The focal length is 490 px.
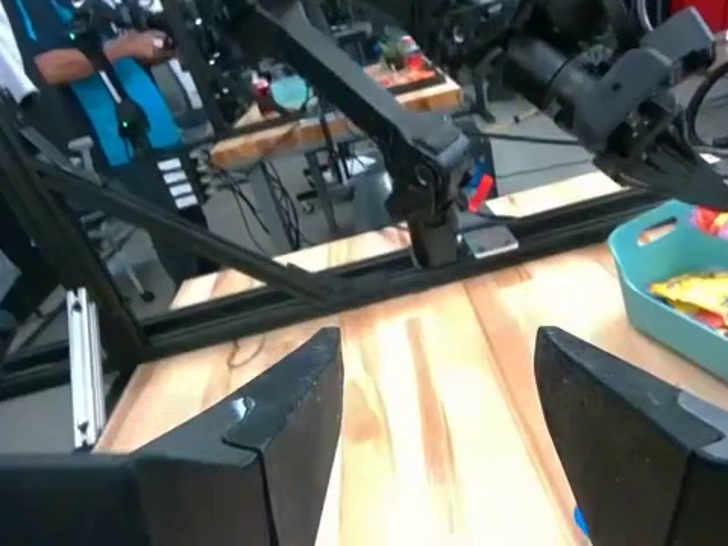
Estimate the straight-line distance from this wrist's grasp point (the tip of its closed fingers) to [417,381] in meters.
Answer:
0.324

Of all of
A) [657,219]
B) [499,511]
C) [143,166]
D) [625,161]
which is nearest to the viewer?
[499,511]

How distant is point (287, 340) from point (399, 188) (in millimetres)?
197

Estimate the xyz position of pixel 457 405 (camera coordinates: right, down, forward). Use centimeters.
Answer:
(7.4, 10.5, 38.6)

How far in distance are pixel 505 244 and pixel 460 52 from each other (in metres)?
0.216

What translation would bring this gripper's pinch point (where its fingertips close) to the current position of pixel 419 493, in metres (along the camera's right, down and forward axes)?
(0.018, 0.130, 0.220)

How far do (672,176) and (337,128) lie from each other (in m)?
1.211

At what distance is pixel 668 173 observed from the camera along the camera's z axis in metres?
0.322

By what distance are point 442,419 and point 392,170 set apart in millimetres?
247

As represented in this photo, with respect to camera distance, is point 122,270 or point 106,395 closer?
point 106,395

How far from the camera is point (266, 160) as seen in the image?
1.512 metres

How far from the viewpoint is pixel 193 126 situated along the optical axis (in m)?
1.696

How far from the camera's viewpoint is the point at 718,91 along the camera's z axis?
9.461ft

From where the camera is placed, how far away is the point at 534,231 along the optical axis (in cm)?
55.2

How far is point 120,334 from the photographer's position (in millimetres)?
546

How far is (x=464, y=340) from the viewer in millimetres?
449

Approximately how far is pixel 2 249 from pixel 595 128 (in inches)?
124.44

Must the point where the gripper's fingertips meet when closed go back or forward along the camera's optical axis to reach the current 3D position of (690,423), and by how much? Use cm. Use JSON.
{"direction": "back", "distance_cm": 4.7}

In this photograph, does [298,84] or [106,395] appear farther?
[298,84]

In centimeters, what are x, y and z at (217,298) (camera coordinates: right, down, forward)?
(-17.4, 3.0, 60.8)

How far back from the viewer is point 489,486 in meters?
0.318

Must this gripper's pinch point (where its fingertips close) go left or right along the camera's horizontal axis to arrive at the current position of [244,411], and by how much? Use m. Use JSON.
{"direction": "left", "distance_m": 0.036}

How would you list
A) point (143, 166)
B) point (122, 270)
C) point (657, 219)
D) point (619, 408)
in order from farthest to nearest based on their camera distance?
point (122, 270) → point (143, 166) → point (657, 219) → point (619, 408)

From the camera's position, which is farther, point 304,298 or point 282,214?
point 282,214

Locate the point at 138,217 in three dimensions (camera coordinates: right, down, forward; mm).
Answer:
(-214, -53, 490)

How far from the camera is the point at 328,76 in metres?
0.496

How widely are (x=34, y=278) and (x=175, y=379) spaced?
2.843 metres
